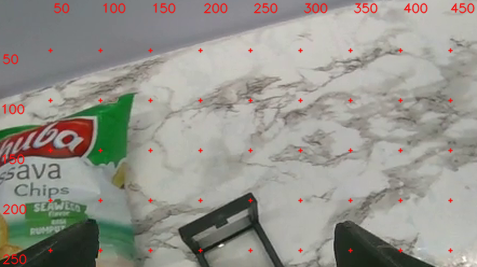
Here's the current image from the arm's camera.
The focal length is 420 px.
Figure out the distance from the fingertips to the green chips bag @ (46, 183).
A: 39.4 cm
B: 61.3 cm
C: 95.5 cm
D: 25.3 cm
D
